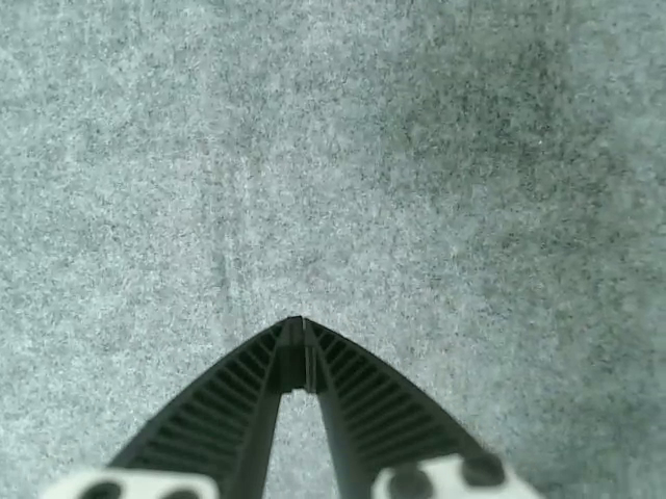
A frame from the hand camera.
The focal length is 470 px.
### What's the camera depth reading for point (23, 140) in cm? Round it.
approx. 22 centimeters

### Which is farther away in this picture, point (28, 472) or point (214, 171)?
point (28, 472)

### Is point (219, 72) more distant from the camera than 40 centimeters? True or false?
false

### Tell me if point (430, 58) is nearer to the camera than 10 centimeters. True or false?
false

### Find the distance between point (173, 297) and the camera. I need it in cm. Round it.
approx. 23 centimeters

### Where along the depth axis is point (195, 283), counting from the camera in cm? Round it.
approx. 23 centimeters

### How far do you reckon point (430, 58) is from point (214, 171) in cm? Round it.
approx. 11 centimeters

